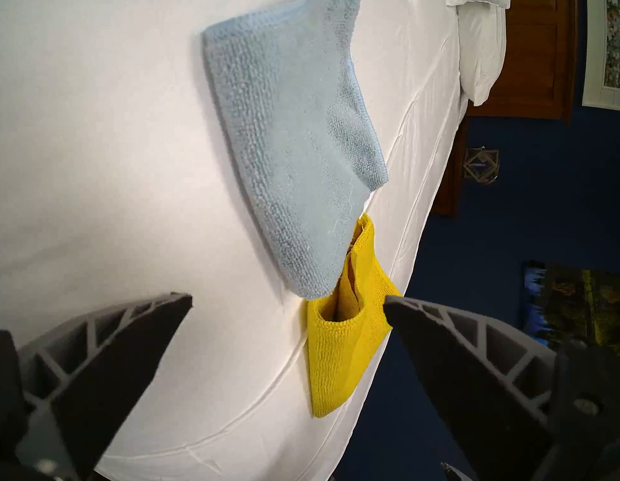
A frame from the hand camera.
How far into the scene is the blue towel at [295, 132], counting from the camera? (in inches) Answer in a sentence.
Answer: The camera sees the blue towel at [295, 132] at a depth of 5.9 in.
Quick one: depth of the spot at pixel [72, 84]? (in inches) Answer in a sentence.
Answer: In camera coordinates, the spot at pixel [72, 84] has a depth of 2.8 in.
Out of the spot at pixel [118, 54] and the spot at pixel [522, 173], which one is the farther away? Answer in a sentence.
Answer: Between the spot at pixel [118, 54] and the spot at pixel [522, 173], the greater distance from the camera belongs to the spot at pixel [522, 173].
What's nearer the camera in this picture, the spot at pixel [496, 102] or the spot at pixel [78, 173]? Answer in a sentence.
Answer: In the comparison between the spot at pixel [496, 102] and the spot at pixel [78, 173], the closer to the camera is the spot at pixel [78, 173].
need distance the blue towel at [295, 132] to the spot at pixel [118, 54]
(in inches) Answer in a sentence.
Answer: The blue towel at [295, 132] and the spot at pixel [118, 54] are 3.4 in apart.
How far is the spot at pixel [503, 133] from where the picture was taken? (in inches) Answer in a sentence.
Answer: The spot at pixel [503, 133] lies at roughly 70.9 in from the camera.
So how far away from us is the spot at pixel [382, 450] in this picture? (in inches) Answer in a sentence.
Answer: Measured from the camera, the spot at pixel [382, 450] is 43.6 in away.
